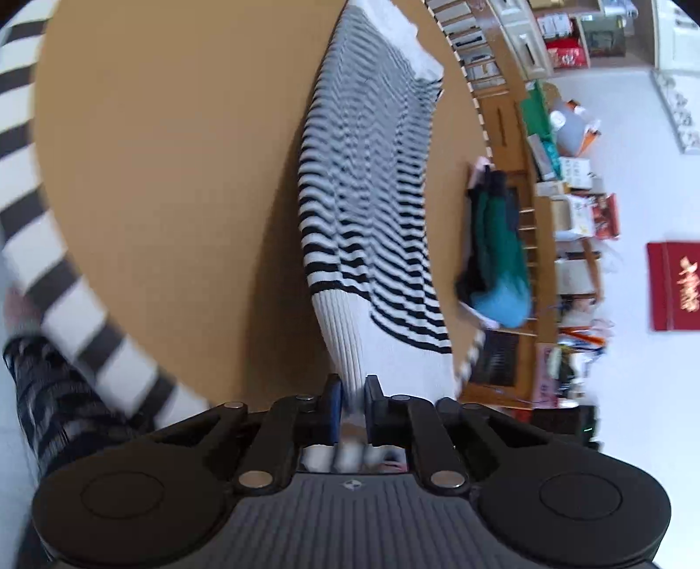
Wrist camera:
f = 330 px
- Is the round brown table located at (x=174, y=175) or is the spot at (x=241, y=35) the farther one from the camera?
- the spot at (x=241, y=35)
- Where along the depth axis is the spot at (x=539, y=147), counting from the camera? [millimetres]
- approximately 970 millimetres
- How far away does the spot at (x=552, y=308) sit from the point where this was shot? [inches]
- approximately 32.5 inches
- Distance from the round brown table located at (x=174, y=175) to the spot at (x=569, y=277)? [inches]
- approximately 45.0 inches
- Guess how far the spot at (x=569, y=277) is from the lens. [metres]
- approximately 0.930 metres
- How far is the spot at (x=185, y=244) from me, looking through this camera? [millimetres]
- approximately 156 millimetres
